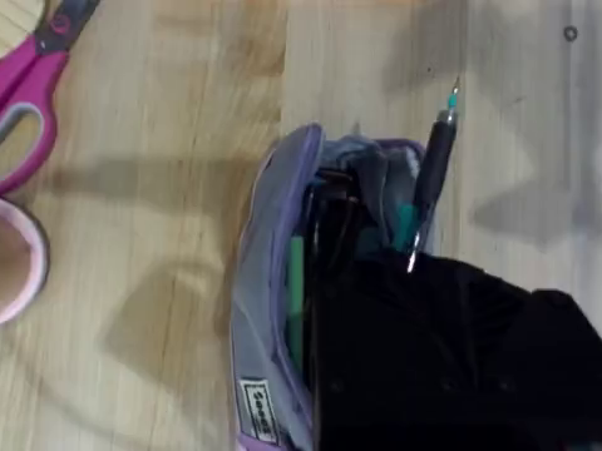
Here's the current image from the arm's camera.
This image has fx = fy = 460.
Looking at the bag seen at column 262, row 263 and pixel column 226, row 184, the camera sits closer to the bag seen at column 262, row 263.
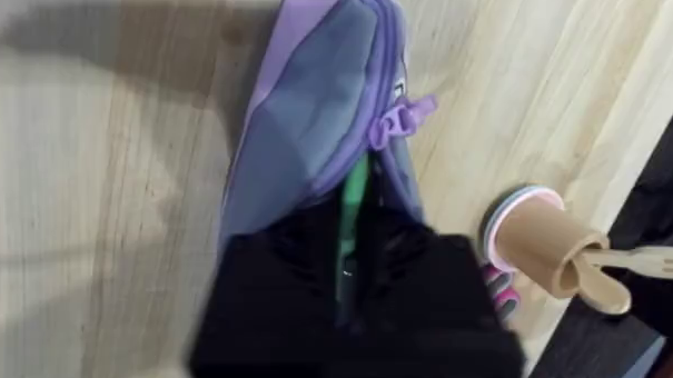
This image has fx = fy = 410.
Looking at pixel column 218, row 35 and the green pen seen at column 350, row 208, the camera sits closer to the green pen seen at column 350, row 208.
